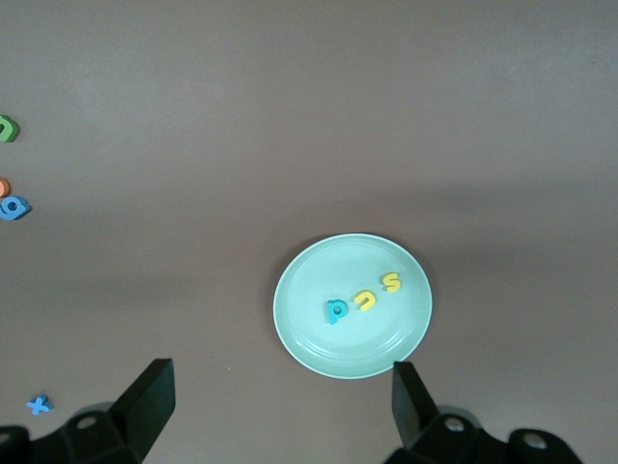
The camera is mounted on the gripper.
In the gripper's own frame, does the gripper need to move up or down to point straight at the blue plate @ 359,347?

Down.

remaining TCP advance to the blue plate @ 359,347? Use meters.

0.323 m.

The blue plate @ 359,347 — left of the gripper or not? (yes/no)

No.

